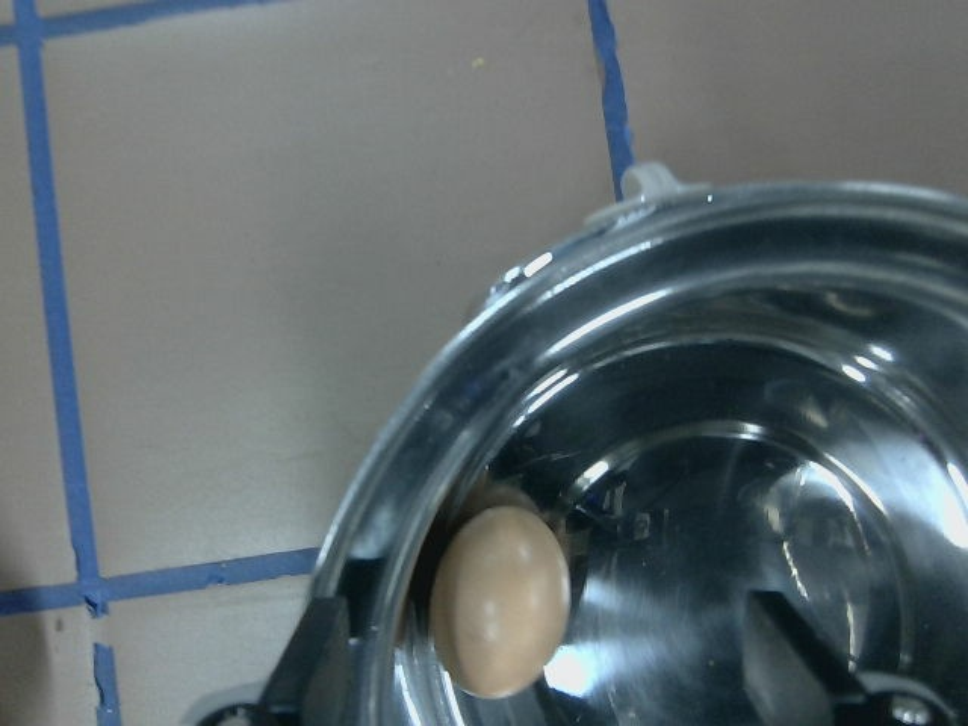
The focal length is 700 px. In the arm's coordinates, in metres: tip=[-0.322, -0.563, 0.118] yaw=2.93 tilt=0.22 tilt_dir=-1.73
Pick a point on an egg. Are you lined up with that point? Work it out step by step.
Egg: pixel (502, 590)
Spot straight below the gripper: (533, 576)
Offset right in the image ≈ -0.009 m
Offset up in the image ≈ -0.003 m
Image right, in the arm's axes = (cos(yaw), sin(yaw)) = (cos(2.93), sin(2.93)) = (-0.978, 0.210)
Image up, in the arm's axes = (-sin(yaw), cos(yaw)) = (-0.210, -0.978)
Move = offset right × image right + offset up × image up = -0.009 × (-0.978, 0.210) + (-0.003) × (-0.210, -0.978) = (0.009, 0.001) m
New position = tip + move = (-0.322, -0.563) + (0.009, 0.001) = (-0.313, -0.562) m
Distance to move = √(0.009² + 0.001²) = 0.009 m
Lined up (within 0.02 m)? 0.009 < 0.02, so yes
